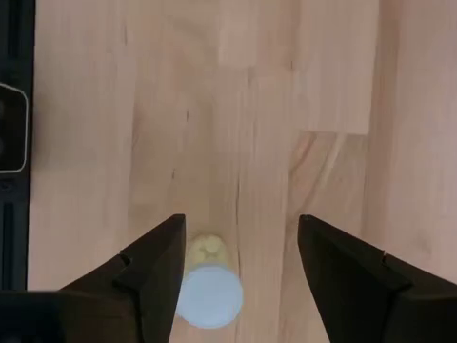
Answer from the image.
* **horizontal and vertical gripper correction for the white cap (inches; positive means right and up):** (-1, -1)
